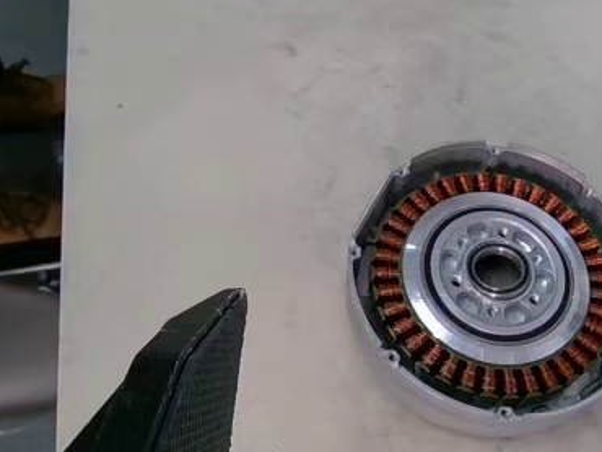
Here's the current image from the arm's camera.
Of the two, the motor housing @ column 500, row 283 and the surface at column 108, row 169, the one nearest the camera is the motor housing @ column 500, row 283.
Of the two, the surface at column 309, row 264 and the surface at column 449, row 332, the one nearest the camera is the surface at column 449, row 332.
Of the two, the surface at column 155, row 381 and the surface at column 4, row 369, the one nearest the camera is the surface at column 155, row 381.
